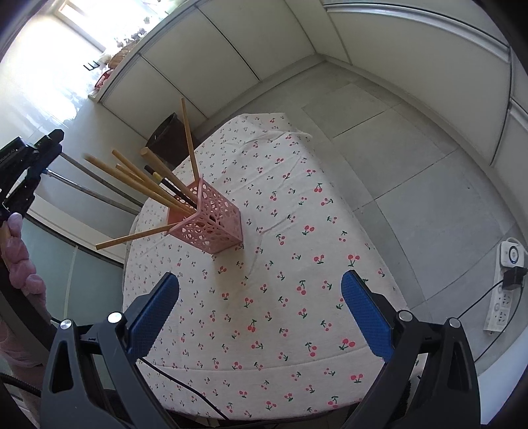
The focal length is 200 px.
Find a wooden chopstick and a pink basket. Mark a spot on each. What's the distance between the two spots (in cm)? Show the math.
Wooden chopstick: pixel (195, 166), depth ≈ 27.4 cm
Pink basket: pixel (213, 228), depth ≈ 28.5 cm
Offset in the image plane ≈ 9.3 cm
Depth offset = 28.5 - 27.4 = 1.1 cm
Straight-line distance = sqrt(offset in the image plane^2 + depth offset^2) = sqrt(9.3^2 + 1.1^2) = 9.4 cm
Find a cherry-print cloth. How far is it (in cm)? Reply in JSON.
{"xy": [261, 331], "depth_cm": 23.9}
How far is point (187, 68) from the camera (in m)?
0.858
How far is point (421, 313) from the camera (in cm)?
30.9
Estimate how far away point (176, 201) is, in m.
0.292
